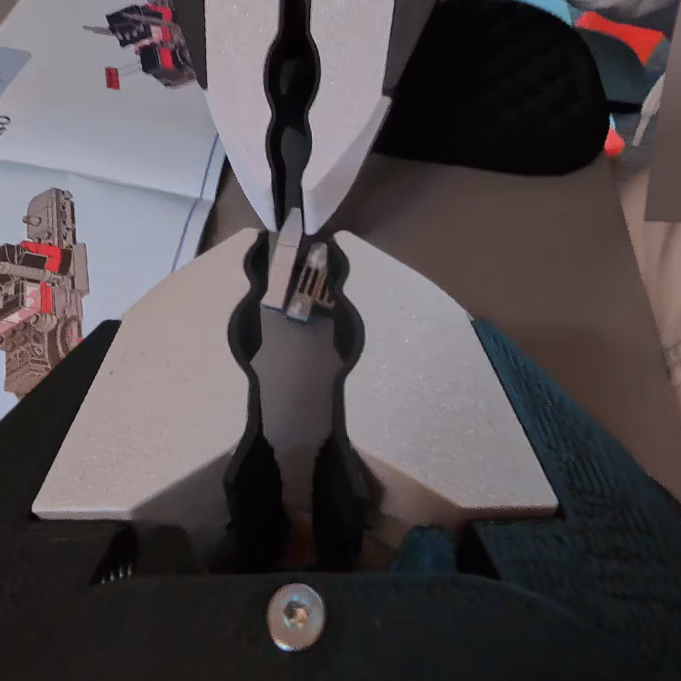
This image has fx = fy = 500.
which is deeper pixel (533,69) or pixel (567,494)
Answer: Pixel (533,69).
For this image, is the camera closer to pixel (13,356) or not, when compared with pixel (96,355)? Answer yes or no.
Answer: No.
So which is further, pixel (394,520) or pixel (144,236)?
Answer: Pixel (144,236).
How far from pixel (394,520) is pixel (567,494)?
Answer: 0.023 m.
From this vantage point, how far off is pixel (287,108)?
Answer: 0.227 m.
